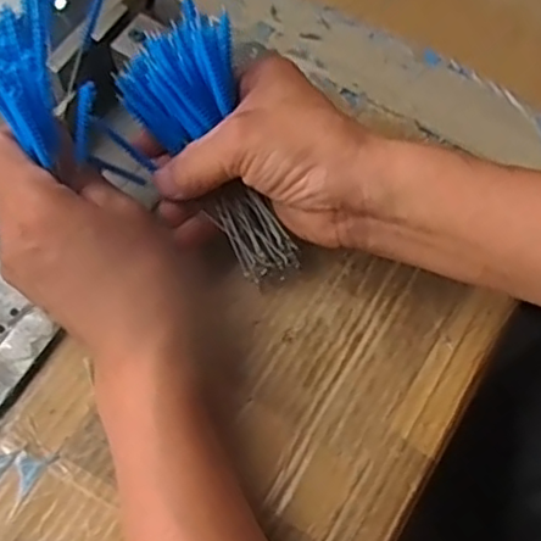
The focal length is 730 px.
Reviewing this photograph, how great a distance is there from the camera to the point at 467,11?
0.541 meters

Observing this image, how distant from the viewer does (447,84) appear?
50.5 centimetres

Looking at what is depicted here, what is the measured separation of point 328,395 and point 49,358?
155 mm

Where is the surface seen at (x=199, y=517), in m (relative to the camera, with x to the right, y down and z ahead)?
(-0.032, 0.109, 0.314)

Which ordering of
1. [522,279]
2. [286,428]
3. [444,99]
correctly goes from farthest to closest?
1. [444,99]
2. [286,428]
3. [522,279]

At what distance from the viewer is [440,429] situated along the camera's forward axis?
0.394 m

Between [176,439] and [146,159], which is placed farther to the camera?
[146,159]

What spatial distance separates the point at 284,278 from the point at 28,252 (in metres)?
0.147

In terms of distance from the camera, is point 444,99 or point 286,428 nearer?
point 286,428

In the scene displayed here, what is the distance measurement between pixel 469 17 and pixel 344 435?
12.58 inches

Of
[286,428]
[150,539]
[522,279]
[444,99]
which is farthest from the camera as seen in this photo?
[444,99]

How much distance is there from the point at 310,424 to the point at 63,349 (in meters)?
0.142

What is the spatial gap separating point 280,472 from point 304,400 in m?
0.043

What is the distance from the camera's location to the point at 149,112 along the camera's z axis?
39.8 centimetres

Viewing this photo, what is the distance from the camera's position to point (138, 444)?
335mm

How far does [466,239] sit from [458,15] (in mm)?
254

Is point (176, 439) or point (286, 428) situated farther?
point (286, 428)

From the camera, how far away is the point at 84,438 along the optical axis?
0.391 metres

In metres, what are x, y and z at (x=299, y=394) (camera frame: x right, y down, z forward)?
(0.016, 0.069, 0.401)

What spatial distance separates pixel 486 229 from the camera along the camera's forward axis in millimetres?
345

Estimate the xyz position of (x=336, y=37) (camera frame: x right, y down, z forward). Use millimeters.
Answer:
(46, -154, 517)

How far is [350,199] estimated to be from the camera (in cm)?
35.9

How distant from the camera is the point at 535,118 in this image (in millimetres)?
494
